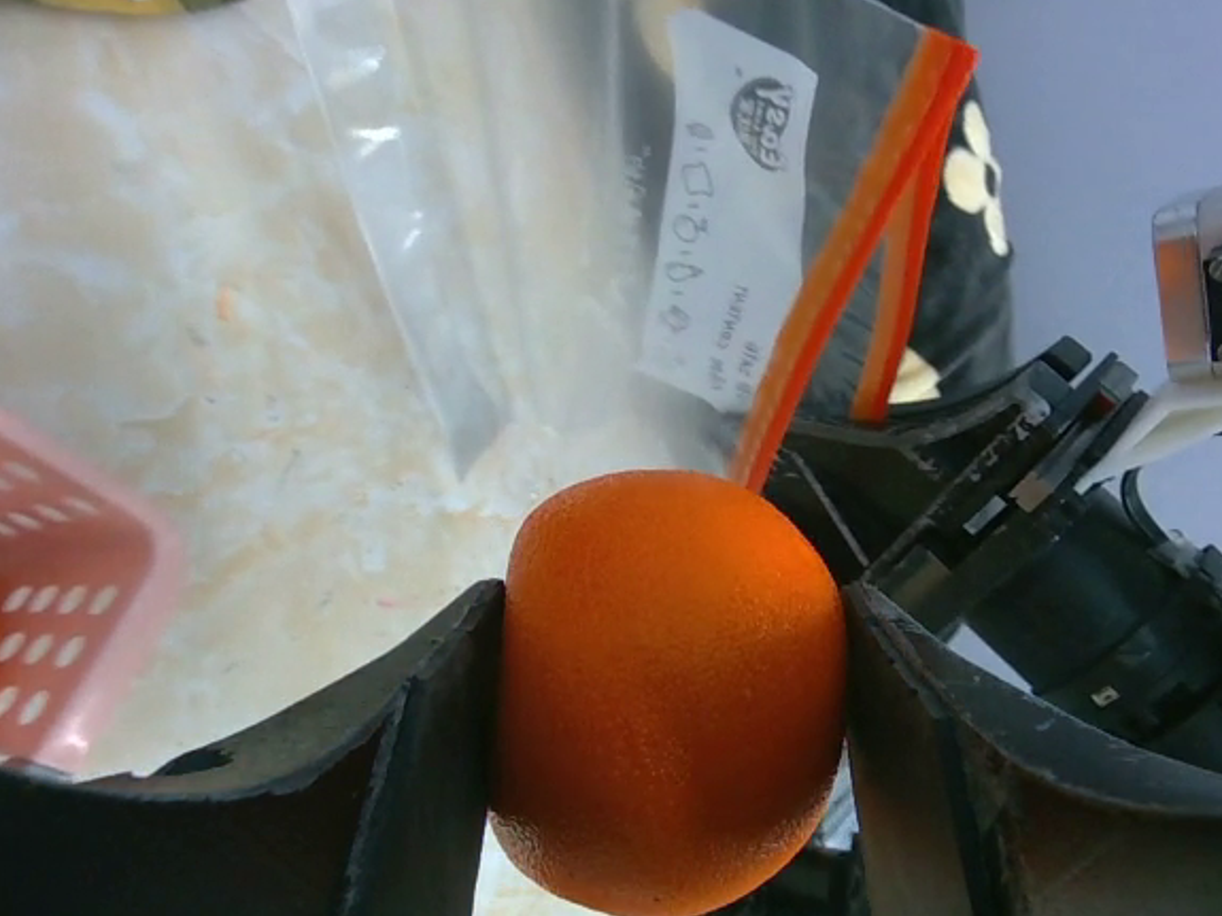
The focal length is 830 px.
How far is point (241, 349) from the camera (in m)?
0.325
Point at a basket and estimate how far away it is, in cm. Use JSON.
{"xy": [79, 560], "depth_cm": 22.7}
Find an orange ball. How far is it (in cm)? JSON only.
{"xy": [674, 685], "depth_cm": 11.0}
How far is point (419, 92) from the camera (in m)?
0.417
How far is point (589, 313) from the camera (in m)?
0.520
